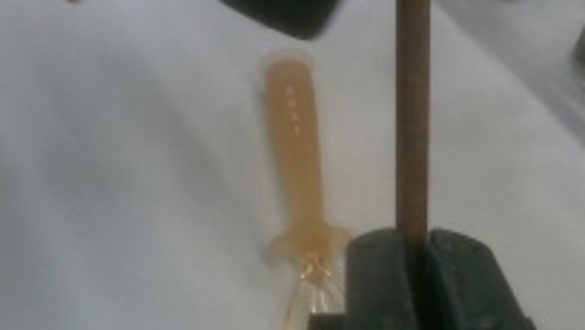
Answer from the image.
Along the viewing direction, how far away is the brown chopstick at pixel [411, 64]?
Roughly 90 mm
What distance is pixel [90, 30] from the camera at?
Roughly 274 mm
Estimate the distance that separates the brown chopstick at pixel [411, 64] and pixel [468, 64].
Roughly 170 mm
How much distance separates the camera from pixel [554, 50]?
Roughly 249 mm
Camera distance of pixel [468, 64]?
Roughly 249 mm
